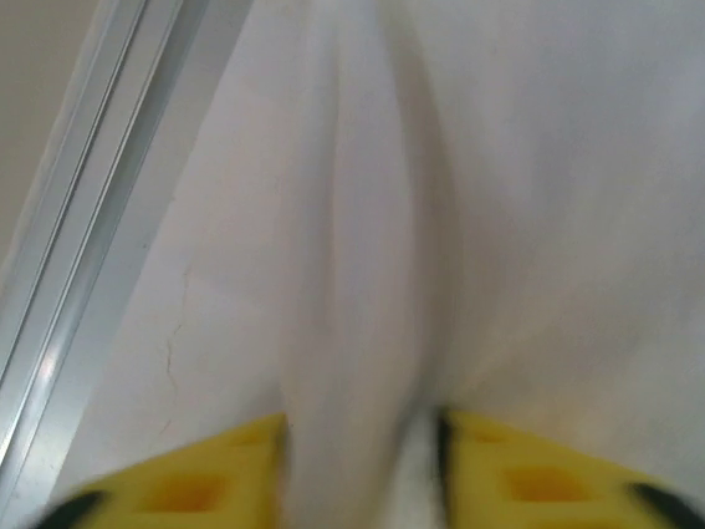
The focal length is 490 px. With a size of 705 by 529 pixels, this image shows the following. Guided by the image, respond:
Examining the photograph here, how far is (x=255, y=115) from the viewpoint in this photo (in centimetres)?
11.9

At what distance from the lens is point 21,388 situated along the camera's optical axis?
0.477ft

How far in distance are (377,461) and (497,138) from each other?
0.071 m

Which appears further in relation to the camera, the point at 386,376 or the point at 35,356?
the point at 35,356

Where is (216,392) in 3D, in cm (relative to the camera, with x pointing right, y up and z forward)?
(-3.4, -3.2, 12.5)

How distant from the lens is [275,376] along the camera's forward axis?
0.389 ft

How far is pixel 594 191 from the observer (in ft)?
0.333

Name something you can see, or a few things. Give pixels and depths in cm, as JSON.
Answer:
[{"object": "white t-shirt", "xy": [520, 207], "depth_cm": 10.2}]

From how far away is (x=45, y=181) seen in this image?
144 millimetres

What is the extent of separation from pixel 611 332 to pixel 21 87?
0.573 feet

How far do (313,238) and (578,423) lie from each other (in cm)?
6.9

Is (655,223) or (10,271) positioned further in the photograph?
(10,271)

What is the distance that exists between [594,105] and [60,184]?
5.76 inches

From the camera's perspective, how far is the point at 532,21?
0.103 metres

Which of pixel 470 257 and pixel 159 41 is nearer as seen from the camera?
pixel 470 257

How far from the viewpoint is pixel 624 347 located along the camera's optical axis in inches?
3.99

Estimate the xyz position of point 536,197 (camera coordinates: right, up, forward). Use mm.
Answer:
(40, 15, 104)

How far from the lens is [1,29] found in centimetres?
14.7
